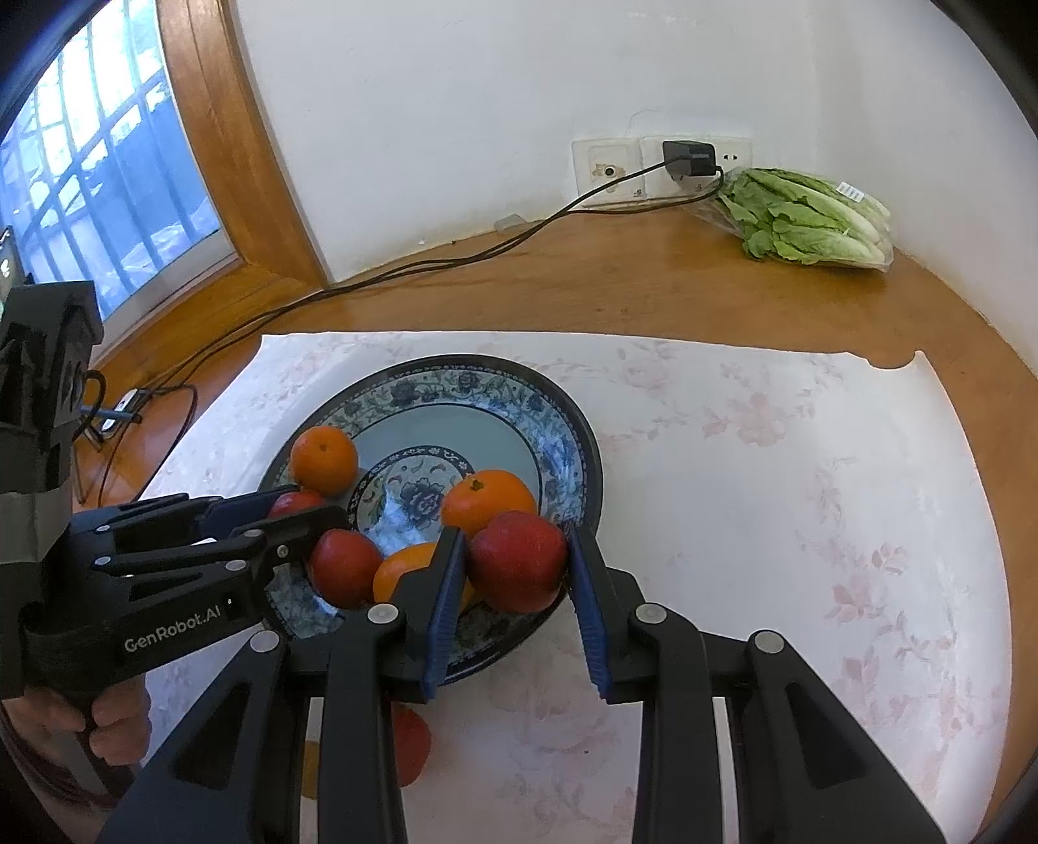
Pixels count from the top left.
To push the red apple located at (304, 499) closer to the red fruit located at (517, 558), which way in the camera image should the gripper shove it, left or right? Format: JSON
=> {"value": "right"}
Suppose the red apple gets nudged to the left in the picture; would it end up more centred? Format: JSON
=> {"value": "no"}
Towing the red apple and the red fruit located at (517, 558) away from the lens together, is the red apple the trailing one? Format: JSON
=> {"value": "no"}
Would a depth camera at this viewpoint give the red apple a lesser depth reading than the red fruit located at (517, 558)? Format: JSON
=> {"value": "no"}
